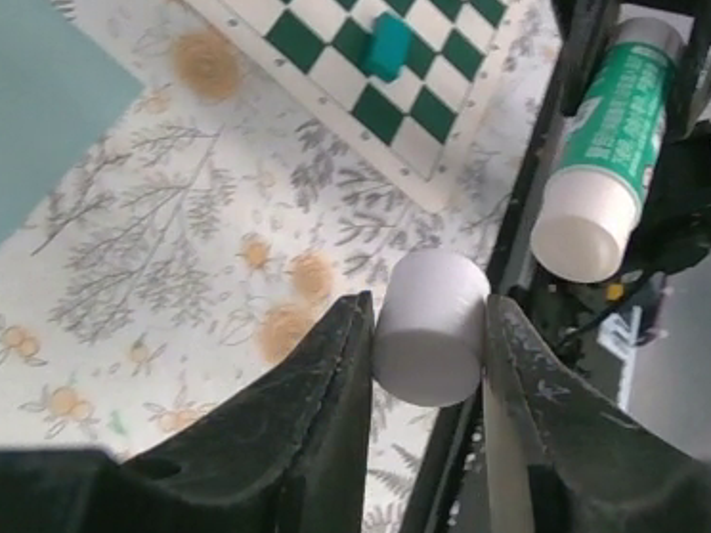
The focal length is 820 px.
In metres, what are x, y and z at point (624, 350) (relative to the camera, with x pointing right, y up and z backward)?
(0.215, -0.067, -0.643)

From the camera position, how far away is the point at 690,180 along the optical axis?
0.524 m

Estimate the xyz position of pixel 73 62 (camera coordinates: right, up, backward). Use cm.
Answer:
(-15.0, 11.0, -44.9)

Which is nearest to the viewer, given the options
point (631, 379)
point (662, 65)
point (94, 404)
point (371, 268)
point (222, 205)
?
point (662, 65)

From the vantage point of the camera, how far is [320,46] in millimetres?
554

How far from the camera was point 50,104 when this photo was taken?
1.426 ft

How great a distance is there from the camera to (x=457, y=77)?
0.629m

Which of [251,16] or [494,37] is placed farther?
[494,37]

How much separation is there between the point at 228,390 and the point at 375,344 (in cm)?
31.8

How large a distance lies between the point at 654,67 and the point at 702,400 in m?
0.584

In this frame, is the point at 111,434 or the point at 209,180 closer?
the point at 111,434

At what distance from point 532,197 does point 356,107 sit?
0.170 metres

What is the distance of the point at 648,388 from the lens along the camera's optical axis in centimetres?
64.9

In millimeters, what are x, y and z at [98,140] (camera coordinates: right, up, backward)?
(-134, 67, -445)

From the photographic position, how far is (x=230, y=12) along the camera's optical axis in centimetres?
51.9

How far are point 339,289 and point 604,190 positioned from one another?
0.359 metres

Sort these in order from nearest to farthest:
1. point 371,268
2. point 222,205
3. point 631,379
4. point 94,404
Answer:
1. point 94,404
2. point 222,205
3. point 371,268
4. point 631,379

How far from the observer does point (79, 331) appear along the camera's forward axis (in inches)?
16.13

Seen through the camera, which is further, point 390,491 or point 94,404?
point 390,491

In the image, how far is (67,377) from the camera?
401 mm

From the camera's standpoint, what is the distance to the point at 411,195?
1.852 feet

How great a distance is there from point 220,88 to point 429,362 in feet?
1.287
